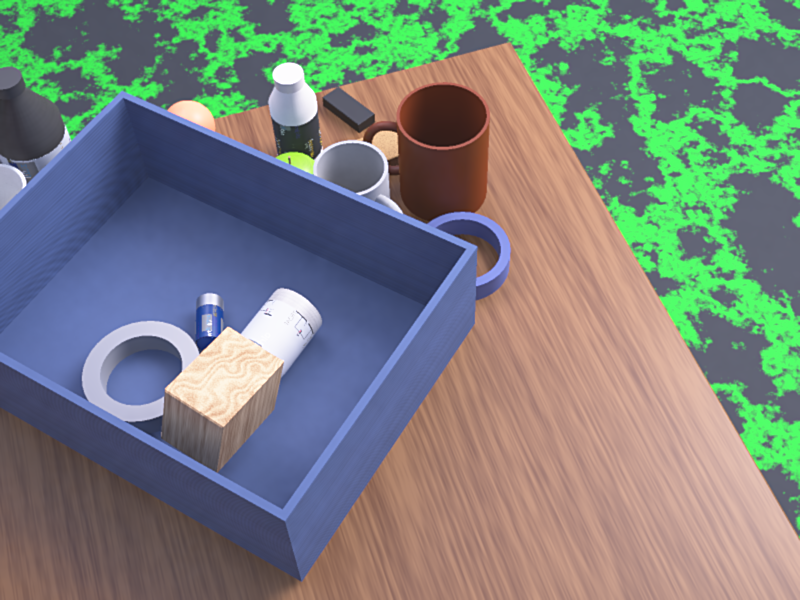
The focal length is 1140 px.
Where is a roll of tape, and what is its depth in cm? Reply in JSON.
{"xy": [120, 350], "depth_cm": 107.2}
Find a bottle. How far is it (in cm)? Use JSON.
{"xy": [294, 113], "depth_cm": 114.6}
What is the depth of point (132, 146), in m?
1.170
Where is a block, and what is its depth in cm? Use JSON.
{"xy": [348, 109], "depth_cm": 125.0}
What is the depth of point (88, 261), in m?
1.154
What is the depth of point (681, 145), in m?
2.112
